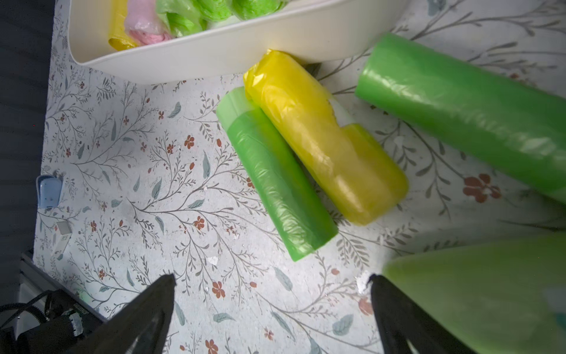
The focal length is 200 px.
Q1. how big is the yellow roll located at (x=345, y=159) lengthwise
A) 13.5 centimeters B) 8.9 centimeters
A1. A)

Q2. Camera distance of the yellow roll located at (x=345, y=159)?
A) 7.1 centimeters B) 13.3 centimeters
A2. B)

